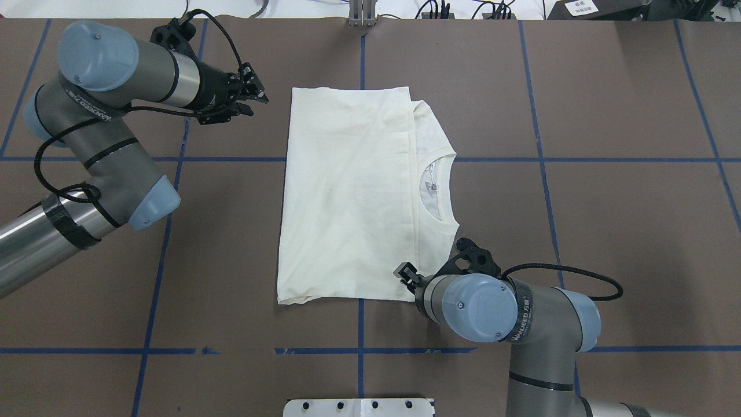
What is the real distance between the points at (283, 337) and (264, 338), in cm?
3.6
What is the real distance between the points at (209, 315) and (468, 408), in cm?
51.0
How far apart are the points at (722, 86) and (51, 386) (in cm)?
157.4
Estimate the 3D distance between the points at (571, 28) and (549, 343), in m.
0.88
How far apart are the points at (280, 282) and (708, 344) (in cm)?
82.4
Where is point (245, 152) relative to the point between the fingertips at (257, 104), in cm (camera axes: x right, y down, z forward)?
-6.5, 7.1, 13.6
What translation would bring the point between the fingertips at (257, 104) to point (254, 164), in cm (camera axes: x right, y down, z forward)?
-4.4, 10.0, 12.8
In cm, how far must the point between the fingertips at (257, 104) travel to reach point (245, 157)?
17.0
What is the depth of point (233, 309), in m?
0.78
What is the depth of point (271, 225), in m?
0.85
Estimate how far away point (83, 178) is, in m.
0.88
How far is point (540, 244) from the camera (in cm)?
83.1
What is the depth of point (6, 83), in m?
0.95
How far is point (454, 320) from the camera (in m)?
0.47
